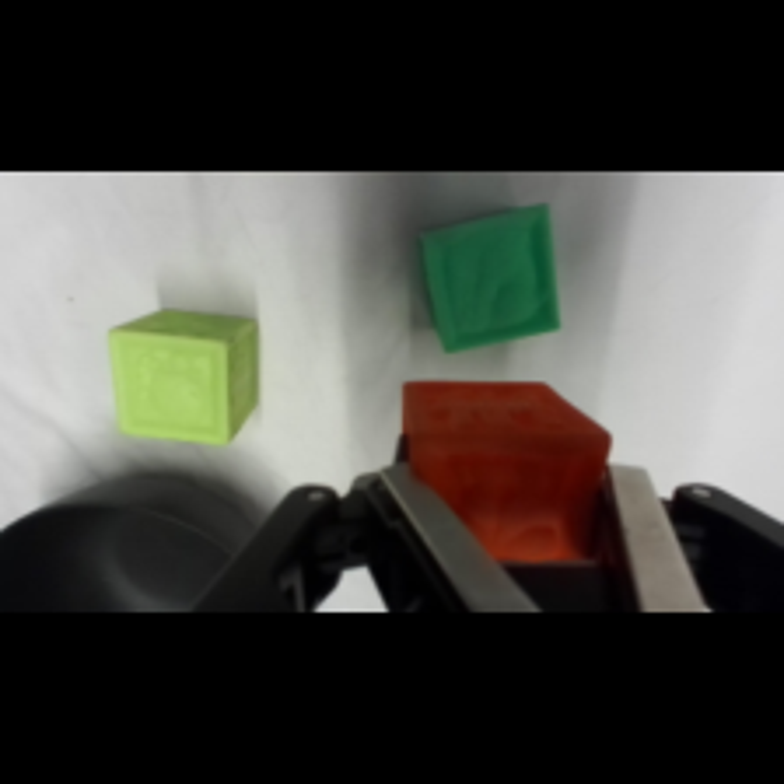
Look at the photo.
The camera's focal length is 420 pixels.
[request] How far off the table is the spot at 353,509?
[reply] 14.9 centimeters
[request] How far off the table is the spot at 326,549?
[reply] 15.7 centimeters
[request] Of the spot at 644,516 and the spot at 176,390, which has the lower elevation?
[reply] the spot at 176,390
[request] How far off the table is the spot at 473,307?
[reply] 5.2 centimeters
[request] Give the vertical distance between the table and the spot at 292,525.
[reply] 16.2 centimeters
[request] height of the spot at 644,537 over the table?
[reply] 17.1 centimeters
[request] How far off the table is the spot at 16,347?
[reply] 0.0 centimeters
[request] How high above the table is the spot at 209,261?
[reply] 0.0 centimeters
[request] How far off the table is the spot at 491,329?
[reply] 5.2 centimeters
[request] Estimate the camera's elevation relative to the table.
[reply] 24.4 centimeters
